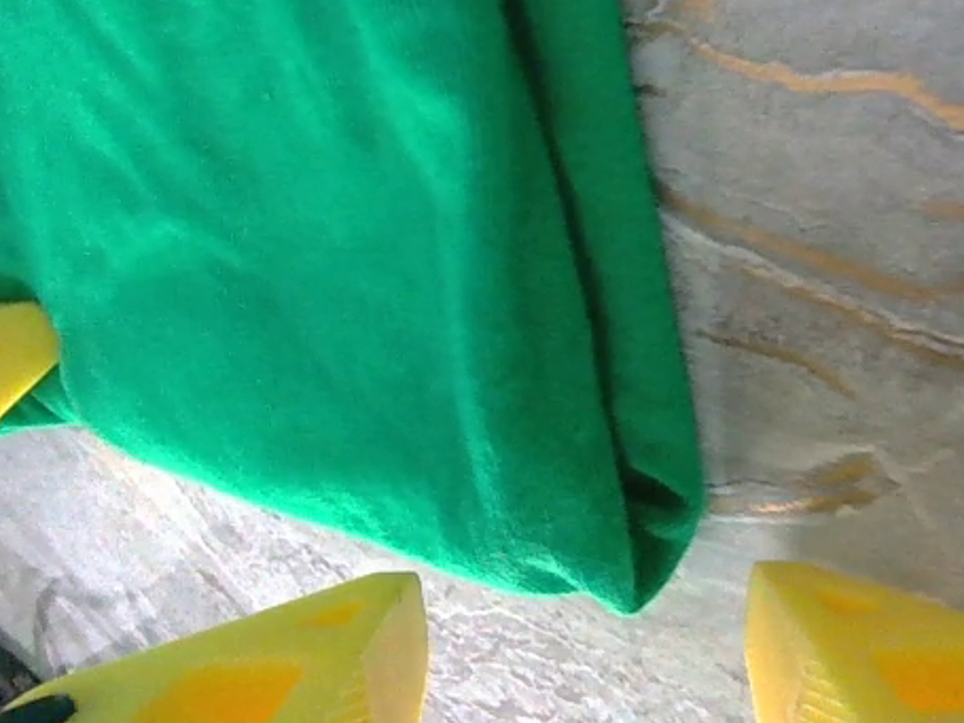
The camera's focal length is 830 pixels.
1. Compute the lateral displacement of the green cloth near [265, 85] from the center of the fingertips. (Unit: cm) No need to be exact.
About 4 centimeters to the left, I think.
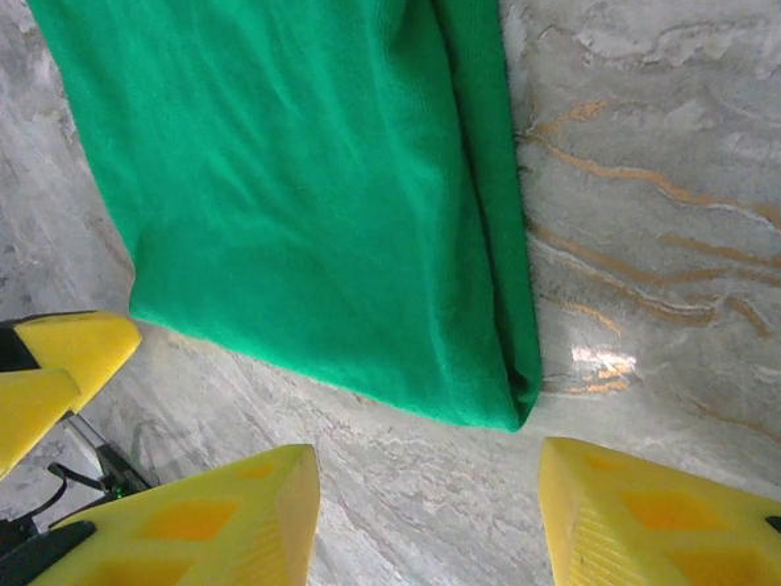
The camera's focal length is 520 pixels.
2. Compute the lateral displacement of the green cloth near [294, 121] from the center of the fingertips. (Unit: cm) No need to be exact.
About 3 centimeters to the left, I think.
